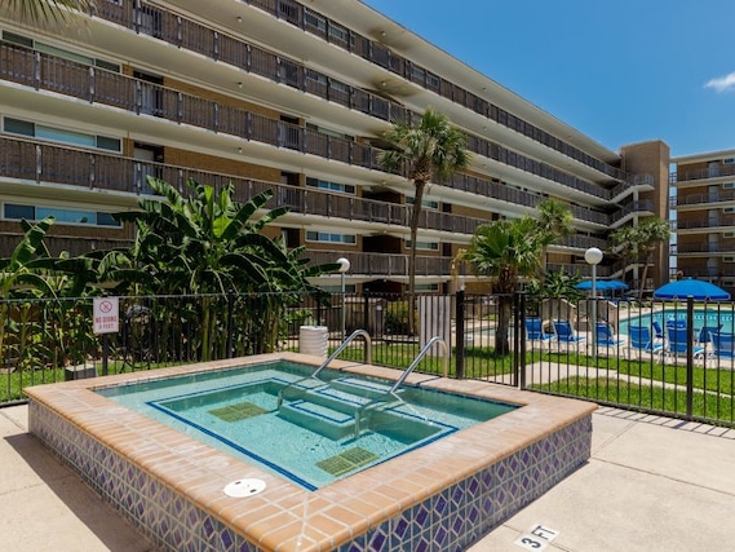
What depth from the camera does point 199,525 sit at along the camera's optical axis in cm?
310

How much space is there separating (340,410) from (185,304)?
6.38 meters

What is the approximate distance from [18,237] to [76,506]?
13017 mm

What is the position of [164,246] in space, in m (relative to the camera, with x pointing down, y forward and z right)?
(-0.74, 11.87, -5.06)

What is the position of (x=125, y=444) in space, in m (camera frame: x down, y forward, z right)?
(1.43, 4.06, -2.06)

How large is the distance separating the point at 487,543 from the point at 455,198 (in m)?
29.5

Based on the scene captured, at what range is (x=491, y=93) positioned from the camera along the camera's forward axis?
34.2 m

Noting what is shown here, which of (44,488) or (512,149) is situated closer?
(44,488)

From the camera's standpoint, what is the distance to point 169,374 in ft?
25.7

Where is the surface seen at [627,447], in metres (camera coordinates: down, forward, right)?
(2.14, 5.81, 3.23)

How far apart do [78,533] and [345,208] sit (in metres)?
20.3

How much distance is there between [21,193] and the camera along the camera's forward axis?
1494 centimetres

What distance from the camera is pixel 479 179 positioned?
32489 mm

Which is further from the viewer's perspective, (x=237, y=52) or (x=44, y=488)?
(x=237, y=52)

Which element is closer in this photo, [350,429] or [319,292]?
[350,429]

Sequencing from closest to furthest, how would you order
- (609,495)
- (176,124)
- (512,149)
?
(609,495) → (176,124) → (512,149)

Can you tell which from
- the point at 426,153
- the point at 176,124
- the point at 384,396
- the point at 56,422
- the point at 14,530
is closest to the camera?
the point at 14,530

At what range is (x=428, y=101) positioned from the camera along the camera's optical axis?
29.0 m

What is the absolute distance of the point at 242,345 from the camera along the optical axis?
12.5m

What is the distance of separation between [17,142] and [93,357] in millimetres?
7193

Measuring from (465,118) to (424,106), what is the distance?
3671 millimetres

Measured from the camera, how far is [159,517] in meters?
3.54

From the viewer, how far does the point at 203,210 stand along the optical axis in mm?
12746
